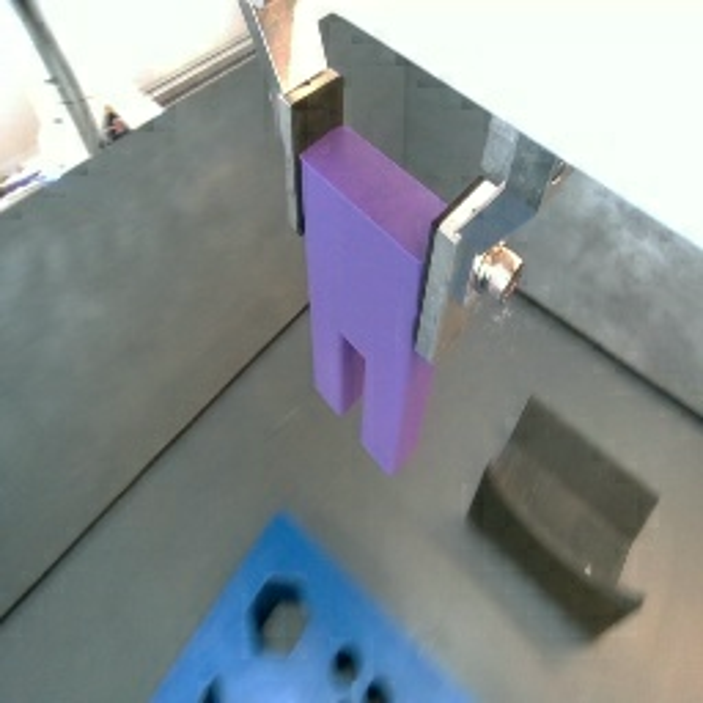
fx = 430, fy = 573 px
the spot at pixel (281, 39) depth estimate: 5 inches
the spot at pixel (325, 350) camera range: 8 inches
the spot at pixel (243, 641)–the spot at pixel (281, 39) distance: 11 inches
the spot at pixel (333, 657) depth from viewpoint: 12 inches
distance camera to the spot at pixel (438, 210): 5 inches
